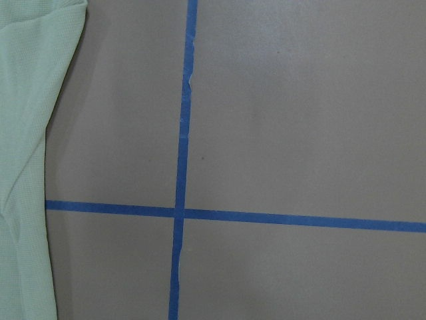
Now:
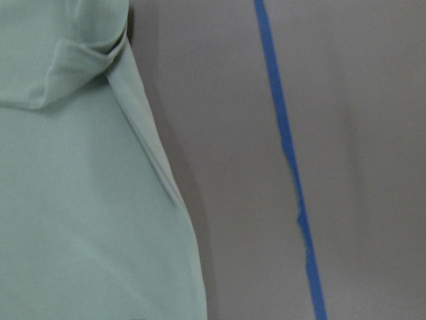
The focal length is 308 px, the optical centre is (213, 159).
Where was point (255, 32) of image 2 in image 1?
[165, 292]
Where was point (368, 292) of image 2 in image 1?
out of view
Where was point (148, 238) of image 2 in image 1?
out of view
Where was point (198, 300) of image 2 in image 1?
out of view
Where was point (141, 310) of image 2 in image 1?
out of view
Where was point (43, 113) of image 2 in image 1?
out of view
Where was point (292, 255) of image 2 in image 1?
out of view
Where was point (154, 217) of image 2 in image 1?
out of view
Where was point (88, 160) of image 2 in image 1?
out of view
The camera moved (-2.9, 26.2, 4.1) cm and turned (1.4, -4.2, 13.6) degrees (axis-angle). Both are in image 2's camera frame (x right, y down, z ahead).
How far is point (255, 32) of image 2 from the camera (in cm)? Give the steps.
Same point in image 1: (165, 292)
Lens distortion: small
Corrected for the turn = (165, 292) rotated by (-1.4, 4.2, -13.6) degrees = (221, 305)
Shift in y = 305 - 32 = 273 px
Pixels from centre = 305 - 159 = 146 px
Depth = (focal length × move down - pixels from centre × move ahead) / shift = (308 × 26.2 - 146 × 4.1) / 273 = (8069.6 - 598.6) / 273 = 7471 / 273 = 27.4 cm
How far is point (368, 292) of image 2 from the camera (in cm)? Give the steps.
Same point in image 1: out of view, so can't triangulate
Estimated depth ≈ 26.3 cm
